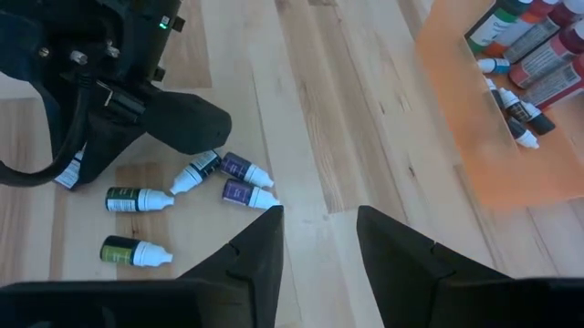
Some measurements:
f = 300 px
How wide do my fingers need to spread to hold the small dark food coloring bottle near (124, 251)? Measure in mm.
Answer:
~17 mm
